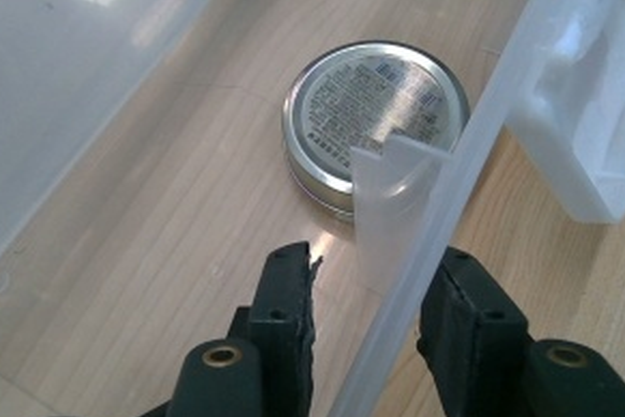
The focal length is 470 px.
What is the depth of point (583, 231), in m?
0.173
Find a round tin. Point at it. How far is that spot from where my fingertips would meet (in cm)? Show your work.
Where the fingertips would meet: at (360, 286), depth ≈ 11.4 cm
Round tin: at (374, 89), depth ≈ 17.0 cm
Forward = object depth - fingertip depth = 17.0 - 11.4 = 5.6 cm
Right of the fingertips ≈ 1.0 cm
Down from the fingertips ≈ -6.8 cm
Distance = √(forward² + right² + down²) = √(5.6² + 1.0² + (-6.8)²) = 8.9 cm
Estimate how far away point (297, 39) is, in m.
0.214
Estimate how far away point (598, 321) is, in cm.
16.2
